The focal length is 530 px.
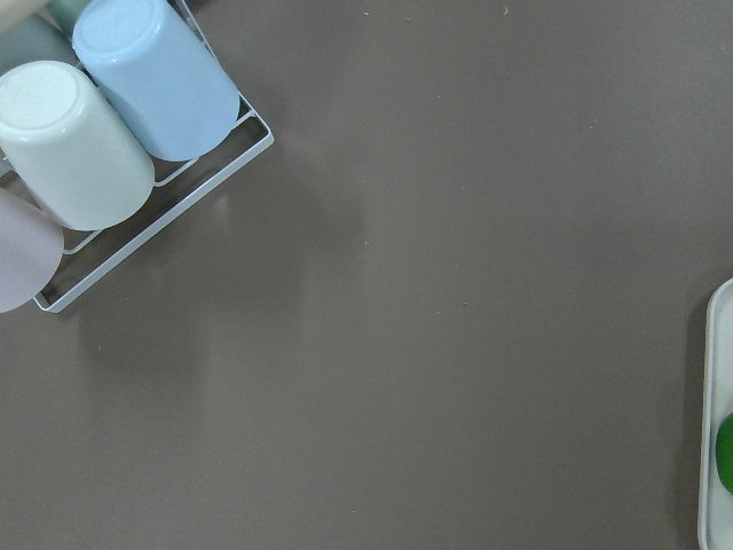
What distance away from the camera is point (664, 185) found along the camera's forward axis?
1.374 feet

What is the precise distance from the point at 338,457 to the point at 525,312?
0.581 ft

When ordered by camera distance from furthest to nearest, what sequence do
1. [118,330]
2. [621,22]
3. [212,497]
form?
[621,22]
[118,330]
[212,497]

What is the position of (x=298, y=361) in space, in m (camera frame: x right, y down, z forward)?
(-0.052, 0.063, 0.406)

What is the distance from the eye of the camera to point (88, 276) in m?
0.415

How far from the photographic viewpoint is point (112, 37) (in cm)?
28.4

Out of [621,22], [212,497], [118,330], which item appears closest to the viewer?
[212,497]

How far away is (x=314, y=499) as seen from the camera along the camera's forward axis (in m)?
0.386

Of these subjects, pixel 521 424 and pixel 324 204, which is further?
pixel 324 204

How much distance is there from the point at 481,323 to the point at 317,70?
0.822 ft

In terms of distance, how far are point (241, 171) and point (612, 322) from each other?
12.36 inches

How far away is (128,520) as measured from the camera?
1.276 ft

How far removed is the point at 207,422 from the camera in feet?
1.313

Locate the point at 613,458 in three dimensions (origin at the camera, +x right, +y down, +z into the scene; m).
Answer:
(0.177, 0.130, 0.383)

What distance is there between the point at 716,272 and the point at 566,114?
0.552 ft

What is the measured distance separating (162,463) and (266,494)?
8.2 cm

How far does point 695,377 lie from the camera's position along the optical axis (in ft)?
1.282

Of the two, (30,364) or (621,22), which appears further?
(621,22)

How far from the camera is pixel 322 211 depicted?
427 millimetres

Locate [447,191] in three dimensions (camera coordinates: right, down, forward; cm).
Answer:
(6.4, -6.9, 42.5)

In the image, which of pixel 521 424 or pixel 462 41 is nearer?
pixel 521 424

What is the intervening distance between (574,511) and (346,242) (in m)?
0.258

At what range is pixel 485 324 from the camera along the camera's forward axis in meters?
0.405
